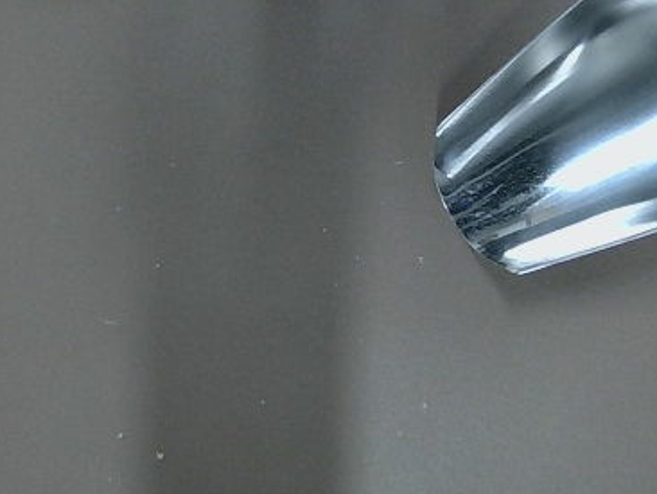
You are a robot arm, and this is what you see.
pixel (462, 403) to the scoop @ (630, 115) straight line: 14.1 centimeters
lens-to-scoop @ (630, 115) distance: 32.1 centimeters
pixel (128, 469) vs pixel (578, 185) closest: pixel (578, 185)
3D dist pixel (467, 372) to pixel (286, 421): 8.2 centimeters
